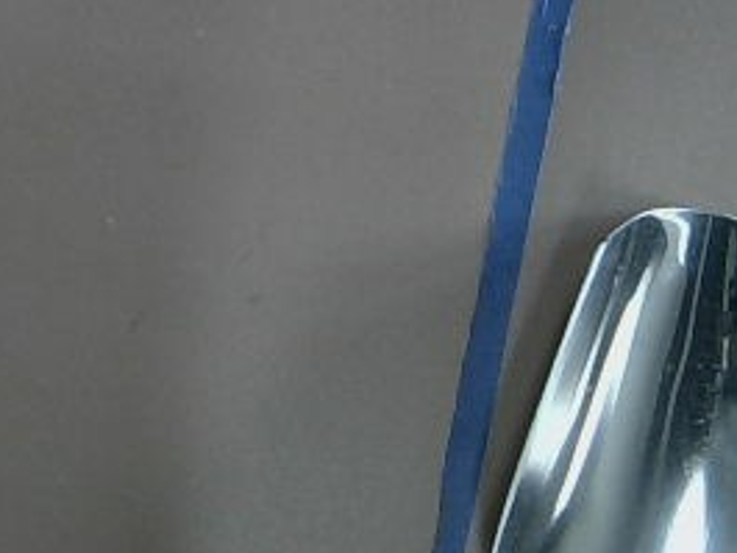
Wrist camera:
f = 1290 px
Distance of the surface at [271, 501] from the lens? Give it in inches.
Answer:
Estimated at 14 inches.
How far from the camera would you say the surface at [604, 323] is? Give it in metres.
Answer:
Approximately 0.34 metres.
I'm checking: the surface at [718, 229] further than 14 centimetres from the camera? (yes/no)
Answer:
Yes.
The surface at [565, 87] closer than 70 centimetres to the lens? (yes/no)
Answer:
Yes.
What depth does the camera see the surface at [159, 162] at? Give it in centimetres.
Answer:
Roughly 34 centimetres from the viewpoint.
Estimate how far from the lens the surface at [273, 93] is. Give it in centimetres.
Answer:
About 34 centimetres from the camera.
